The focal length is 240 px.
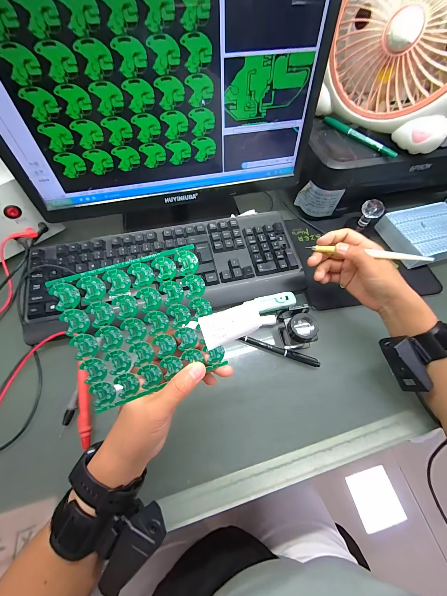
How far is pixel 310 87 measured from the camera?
33.3 centimetres

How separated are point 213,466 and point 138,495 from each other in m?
0.089

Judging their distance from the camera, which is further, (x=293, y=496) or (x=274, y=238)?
(x=293, y=496)

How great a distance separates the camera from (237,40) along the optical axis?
491 millimetres

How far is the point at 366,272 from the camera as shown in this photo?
30.5 cm

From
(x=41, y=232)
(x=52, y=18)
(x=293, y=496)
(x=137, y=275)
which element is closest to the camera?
(x=137, y=275)

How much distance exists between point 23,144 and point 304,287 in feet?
1.458

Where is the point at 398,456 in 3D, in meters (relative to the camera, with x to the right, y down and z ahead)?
(0.637, 0.577, 0.869)

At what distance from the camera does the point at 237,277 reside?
38.7 cm

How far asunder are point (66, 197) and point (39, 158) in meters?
0.058

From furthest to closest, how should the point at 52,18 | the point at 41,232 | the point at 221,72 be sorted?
the point at 41,232 > the point at 221,72 > the point at 52,18

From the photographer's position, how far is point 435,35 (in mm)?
322

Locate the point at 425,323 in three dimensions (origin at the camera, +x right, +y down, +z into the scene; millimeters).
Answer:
(253, 32, 299)

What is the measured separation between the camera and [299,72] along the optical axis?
317 millimetres

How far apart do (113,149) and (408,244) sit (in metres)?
0.505

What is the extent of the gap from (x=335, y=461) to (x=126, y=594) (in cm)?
38.8

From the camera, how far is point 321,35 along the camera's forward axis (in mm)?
295

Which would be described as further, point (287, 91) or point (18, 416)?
point (287, 91)

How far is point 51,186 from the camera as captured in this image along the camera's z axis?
34.8 cm

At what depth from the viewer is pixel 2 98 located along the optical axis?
0.268 meters

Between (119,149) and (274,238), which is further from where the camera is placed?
(274,238)

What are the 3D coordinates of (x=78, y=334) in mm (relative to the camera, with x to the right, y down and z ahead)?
(-119, 30, 196)

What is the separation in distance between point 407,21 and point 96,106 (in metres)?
0.407
